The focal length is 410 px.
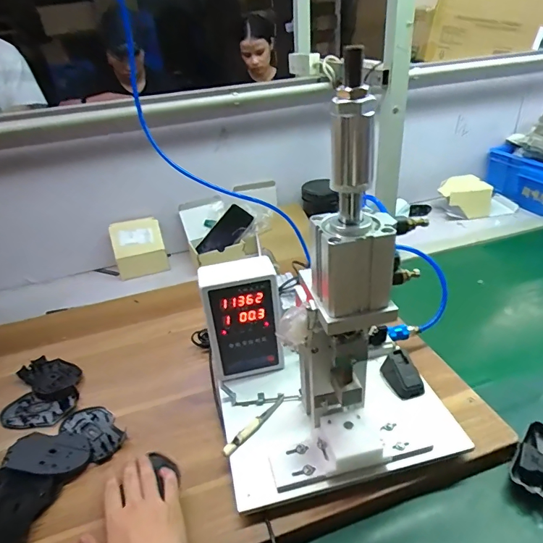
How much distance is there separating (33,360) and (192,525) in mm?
437

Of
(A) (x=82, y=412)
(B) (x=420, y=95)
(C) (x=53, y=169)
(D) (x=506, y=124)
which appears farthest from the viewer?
(D) (x=506, y=124)

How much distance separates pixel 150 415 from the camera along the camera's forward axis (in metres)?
0.62

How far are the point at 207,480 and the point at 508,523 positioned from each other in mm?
368

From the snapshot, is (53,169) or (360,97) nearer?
(360,97)

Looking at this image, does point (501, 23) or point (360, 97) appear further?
point (501, 23)

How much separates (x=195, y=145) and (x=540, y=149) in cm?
96.1

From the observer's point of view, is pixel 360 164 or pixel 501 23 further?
pixel 501 23

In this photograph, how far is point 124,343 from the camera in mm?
760

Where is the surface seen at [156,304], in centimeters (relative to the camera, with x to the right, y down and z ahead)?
(-24.1, 6.9, 86.2)

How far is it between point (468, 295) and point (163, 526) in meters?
0.94

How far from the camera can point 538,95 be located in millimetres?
1256

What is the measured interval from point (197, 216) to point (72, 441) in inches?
24.31

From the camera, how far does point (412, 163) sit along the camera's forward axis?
4.090ft

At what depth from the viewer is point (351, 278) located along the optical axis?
36.8cm

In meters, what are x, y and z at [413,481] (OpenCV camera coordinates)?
(0.175, 0.258, 0.503)

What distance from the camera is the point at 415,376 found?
23.07 inches

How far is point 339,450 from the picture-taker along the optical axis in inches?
18.88

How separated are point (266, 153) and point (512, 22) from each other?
0.78 m

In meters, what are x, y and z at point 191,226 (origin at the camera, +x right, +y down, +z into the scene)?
(-0.204, -0.116, 1.046)

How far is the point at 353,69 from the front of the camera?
0.999ft

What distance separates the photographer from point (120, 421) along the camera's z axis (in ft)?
1.99

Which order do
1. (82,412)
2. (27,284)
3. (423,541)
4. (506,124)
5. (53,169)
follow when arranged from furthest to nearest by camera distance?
1. (506,124)
2. (27,284)
3. (53,169)
4. (82,412)
5. (423,541)
